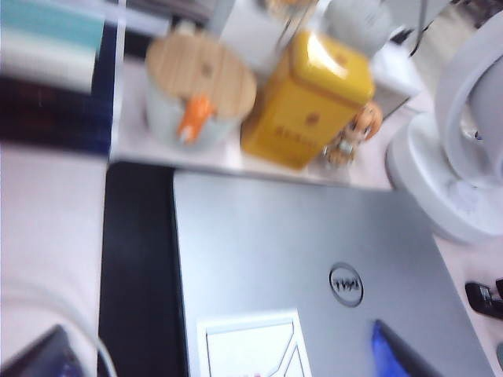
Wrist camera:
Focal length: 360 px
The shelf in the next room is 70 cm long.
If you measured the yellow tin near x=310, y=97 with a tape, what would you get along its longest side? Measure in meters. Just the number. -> 0.146
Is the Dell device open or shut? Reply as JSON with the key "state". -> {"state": "shut"}
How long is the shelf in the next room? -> The shelf in the next room is 70 cm long.
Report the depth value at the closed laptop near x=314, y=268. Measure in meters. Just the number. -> 0.349
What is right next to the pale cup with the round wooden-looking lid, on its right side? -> A yellow box-shaped container is right next to the cup.
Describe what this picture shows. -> A blurry view of a desk with a grey computer on it, and behind it a lidded cup, a yellow container, a small figurine and a white rounded object.
